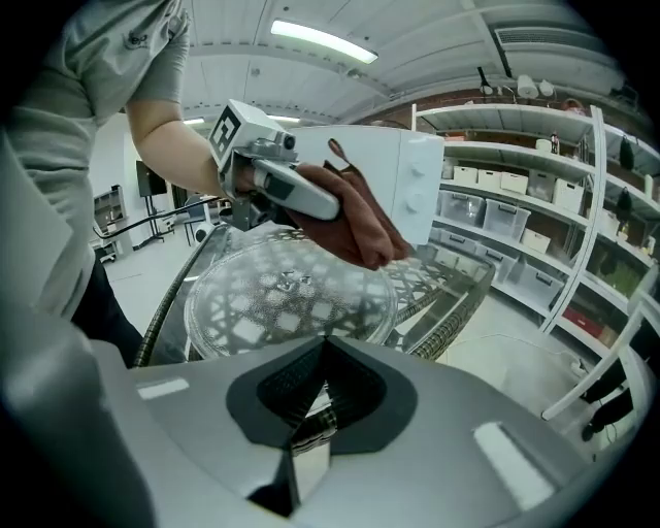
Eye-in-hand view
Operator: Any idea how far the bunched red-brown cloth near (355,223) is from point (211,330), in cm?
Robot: 17.2 centimetres
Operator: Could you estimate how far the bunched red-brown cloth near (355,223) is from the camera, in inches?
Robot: 5.3 inches
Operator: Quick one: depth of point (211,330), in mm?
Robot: 124 millimetres
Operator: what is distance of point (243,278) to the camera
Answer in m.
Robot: 0.206 metres
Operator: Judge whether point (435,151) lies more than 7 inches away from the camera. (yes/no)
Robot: yes
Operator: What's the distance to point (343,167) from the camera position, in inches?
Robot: 11.8 inches
